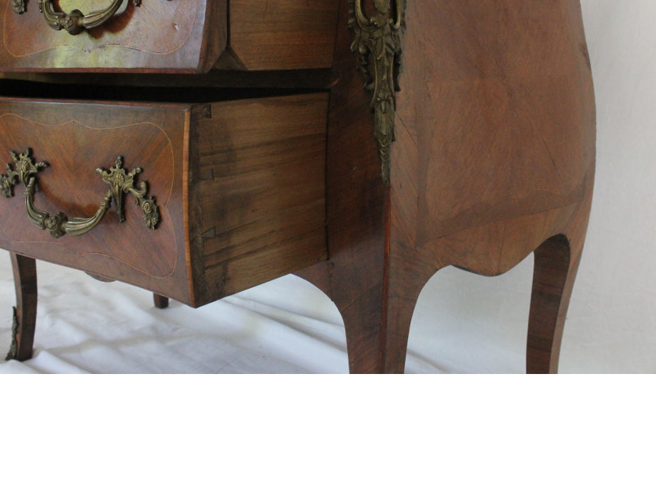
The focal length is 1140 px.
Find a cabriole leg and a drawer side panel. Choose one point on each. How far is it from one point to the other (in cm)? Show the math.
Cabriole leg: at (549, 302), depth ~ 165.8 cm
Drawer side panel: at (261, 191), depth ~ 123.5 cm
Difference in the image plane ~ 44.1 cm
Depth difference = 165.8 - 123.5 = 42.3 cm
Straight-line distance = sqrt(difference in the image plane**2 + depth difference**2) = sqrt(44.1**2 + 42.3**2) = 61.1 cm
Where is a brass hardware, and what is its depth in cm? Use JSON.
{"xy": [379, 12], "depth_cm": 123.4}
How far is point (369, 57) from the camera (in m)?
1.25
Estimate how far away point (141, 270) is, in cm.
122.8
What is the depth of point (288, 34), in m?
1.24
